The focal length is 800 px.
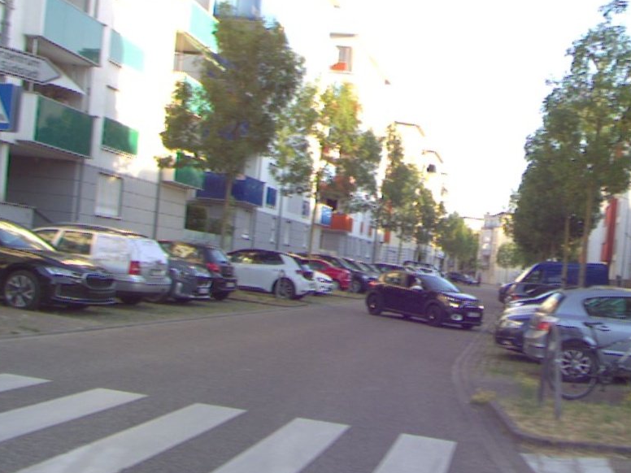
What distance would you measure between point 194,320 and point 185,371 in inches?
260

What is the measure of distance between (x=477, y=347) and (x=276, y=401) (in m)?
10.4

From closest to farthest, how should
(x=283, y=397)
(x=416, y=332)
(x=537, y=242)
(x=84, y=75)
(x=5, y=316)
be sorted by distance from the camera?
(x=283, y=397) < (x=5, y=316) < (x=416, y=332) < (x=84, y=75) < (x=537, y=242)

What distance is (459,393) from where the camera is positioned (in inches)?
403

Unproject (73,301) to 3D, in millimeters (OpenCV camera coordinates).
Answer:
(-3999, 1085, 14066)

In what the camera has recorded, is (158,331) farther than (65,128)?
No

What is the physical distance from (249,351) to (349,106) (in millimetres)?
22661

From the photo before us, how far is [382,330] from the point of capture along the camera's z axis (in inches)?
783

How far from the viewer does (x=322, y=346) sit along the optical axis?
14.4 m

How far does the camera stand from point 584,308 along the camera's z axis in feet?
39.4

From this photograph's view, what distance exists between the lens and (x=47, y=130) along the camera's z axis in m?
24.1

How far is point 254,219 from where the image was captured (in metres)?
43.2

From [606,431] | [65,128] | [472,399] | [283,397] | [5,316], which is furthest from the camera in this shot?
[65,128]

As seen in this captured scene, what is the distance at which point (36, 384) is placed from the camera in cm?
802

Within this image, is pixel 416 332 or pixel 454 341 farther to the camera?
pixel 416 332

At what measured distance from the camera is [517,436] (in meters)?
7.26

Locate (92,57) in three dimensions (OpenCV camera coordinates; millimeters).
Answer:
(-6718, -5234, 26107)

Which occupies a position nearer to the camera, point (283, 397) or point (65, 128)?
point (283, 397)

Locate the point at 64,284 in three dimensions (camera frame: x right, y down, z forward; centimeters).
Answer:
(-410, 79, 1392)

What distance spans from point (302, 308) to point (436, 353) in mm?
8964

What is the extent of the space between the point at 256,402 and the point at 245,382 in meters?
1.32

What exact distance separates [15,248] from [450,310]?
477 inches

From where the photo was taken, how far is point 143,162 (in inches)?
1211
